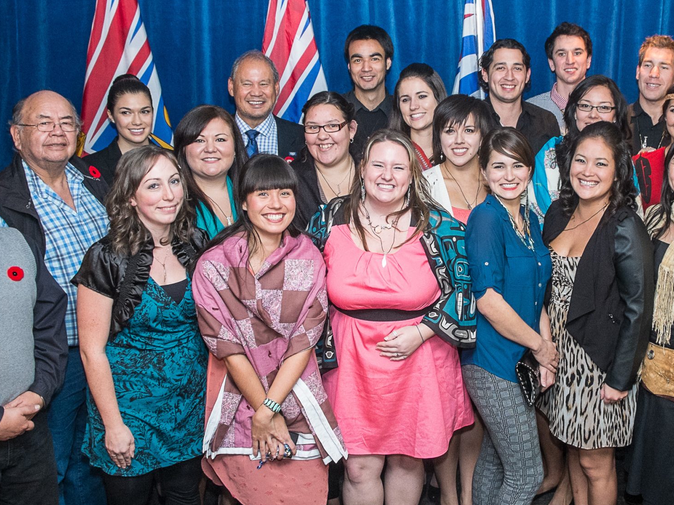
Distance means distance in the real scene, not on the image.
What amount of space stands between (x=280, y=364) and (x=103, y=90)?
2486 millimetres

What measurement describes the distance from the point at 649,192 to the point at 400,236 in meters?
1.19

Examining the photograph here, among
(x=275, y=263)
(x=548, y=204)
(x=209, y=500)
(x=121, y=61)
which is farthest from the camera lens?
(x=121, y=61)

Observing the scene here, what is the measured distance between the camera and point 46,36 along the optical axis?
14.8ft

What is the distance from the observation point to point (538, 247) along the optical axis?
253cm

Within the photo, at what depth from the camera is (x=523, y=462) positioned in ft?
8.00

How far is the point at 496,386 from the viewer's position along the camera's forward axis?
7.96 feet

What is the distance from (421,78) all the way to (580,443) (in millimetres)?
1624

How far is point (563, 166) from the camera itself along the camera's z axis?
2622 millimetres

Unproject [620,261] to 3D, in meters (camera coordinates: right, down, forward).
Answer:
(0.90, 0.03, 2.33)

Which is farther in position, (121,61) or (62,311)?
(121,61)

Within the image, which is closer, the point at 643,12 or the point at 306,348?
the point at 306,348

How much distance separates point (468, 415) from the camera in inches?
104

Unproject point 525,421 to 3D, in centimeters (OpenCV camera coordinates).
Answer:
(63, 56, 244)

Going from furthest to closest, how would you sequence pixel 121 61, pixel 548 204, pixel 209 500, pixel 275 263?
1. pixel 121 61
2. pixel 209 500
3. pixel 548 204
4. pixel 275 263

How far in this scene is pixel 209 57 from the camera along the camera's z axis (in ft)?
15.0

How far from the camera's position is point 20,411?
2304mm

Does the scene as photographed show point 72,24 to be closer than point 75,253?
No

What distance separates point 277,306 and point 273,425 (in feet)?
1.23

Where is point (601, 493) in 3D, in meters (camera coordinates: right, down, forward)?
(0.96, 0.88, 2.63)

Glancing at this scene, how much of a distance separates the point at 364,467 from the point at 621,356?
94 cm

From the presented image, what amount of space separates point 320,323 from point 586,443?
991 millimetres

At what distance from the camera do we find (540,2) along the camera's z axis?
442 centimetres
